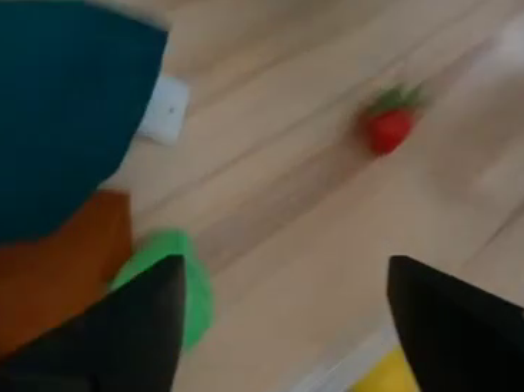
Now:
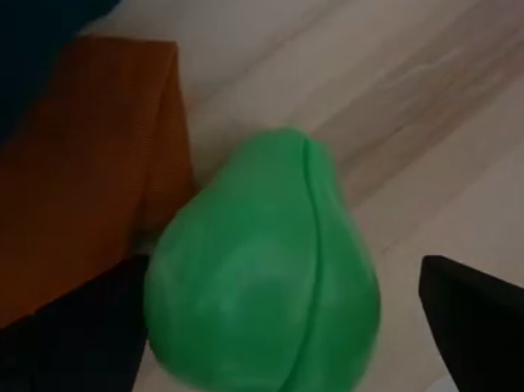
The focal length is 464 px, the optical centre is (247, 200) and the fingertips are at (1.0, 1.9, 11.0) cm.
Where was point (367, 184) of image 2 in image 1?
[216, 269]
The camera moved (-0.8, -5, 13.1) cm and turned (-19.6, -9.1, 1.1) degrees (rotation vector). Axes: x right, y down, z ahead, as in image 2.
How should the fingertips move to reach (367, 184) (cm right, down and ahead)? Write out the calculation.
In image 1: (216, 269)
Lens distortion: small
Corrected for the turn = (216, 269) rotated by (19.6, 9.1, -1.1) degrees = (290, 108)
Shift in x = 290 - 367 = -77 px
Pixels from centre = 290 - 247 = 43 px
Depth = (focal length · move right - pixels from centre · move ahead) / shift = (464 · (-0.8) - 43 · 13.1) / (-77) = (-371.2 - 563.3) / (-77) = -934.5 / (-77) = 12.1 cm
Right of the camera = (x - centre x) · depth / focal length = (367 - 247) · 12.1 / 464 = 3.1 cm
Down from the camera = (y - centre y) · depth / focal length = (184 - 200) · 12.1 / 464 = -0.4 cm
From the fingertips = (right, down, depth) - fingertips = (3.1, -0.4, 12.1) - (1.0, 1.9, 11.0) = (2.1, -2.3, 1.1) cm
Between the fingers? no
